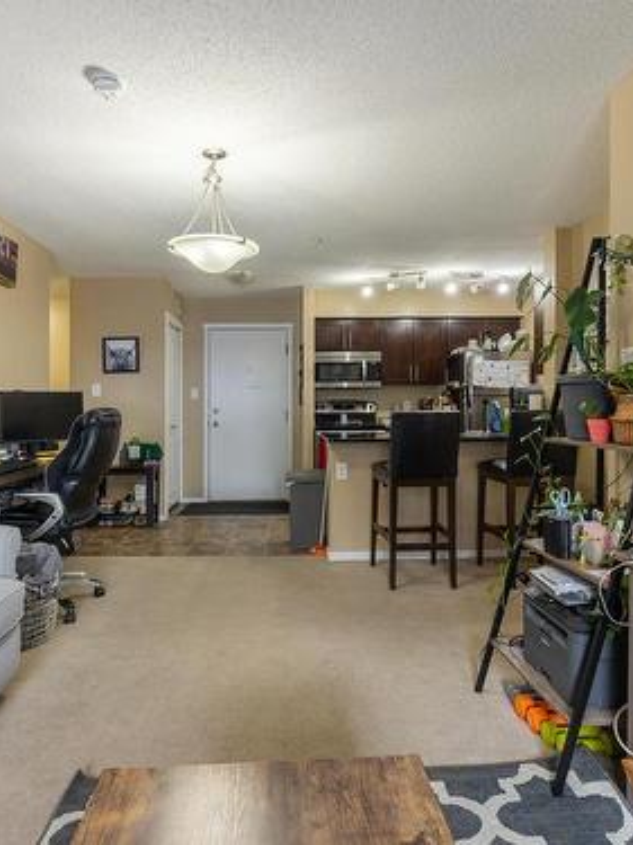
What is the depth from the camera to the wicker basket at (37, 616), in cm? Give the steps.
Edge pixels: (35, 589), (25, 651)
Real size parallel to the image plane ≈ 28.8 cm
Apparent size = √((35 - 25)² + (651 - 589)²) = 63 px
Focal length ≈ 580 px
Distance = focal length · real size / apparent size = 580 · 28.8 / 63 = 265.1 cm
